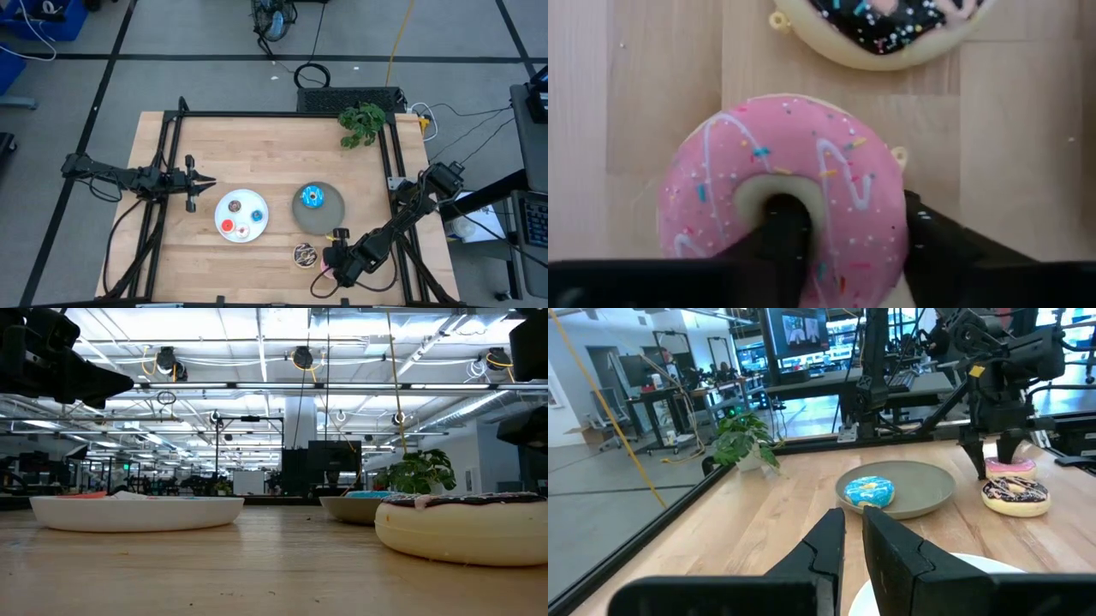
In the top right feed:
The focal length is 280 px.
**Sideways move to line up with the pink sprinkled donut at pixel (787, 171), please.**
left by 0.8 in

